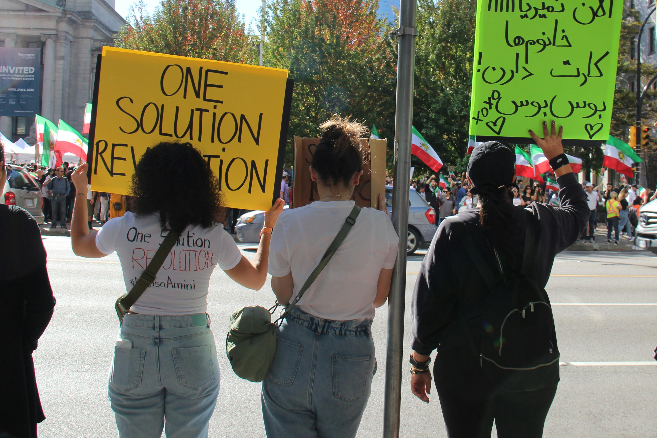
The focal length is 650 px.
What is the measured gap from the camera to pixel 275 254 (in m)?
2.35

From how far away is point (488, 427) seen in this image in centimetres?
238

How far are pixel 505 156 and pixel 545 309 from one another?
573mm

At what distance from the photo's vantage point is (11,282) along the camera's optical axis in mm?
2454

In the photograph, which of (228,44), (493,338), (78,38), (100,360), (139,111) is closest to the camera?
(493,338)

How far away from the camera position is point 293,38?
87.6 feet

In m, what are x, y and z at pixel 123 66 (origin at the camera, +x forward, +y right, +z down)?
(2.86, -0.89, -0.67)

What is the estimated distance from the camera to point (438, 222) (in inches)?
757

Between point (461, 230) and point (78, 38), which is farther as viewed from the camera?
point (78, 38)

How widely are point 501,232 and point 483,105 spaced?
71cm

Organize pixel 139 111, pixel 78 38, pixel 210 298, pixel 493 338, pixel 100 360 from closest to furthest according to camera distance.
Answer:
pixel 493 338 < pixel 139 111 < pixel 100 360 < pixel 210 298 < pixel 78 38

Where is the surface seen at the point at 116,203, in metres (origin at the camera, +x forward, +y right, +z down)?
(3.22, -1.02, -0.08)

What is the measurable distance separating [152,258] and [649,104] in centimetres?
3827

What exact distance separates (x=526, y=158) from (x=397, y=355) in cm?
1775

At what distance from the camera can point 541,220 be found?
2349 mm

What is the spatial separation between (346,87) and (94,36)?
39.2 metres

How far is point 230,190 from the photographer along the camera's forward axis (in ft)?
9.52

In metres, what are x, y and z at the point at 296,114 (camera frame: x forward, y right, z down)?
(25.69, -1.26, -4.14)

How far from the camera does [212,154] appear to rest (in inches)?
115

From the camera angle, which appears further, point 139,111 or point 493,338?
point 139,111

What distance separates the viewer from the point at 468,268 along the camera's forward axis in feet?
7.60

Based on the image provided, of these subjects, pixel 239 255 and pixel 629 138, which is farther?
pixel 629 138

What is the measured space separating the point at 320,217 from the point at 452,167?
2554cm
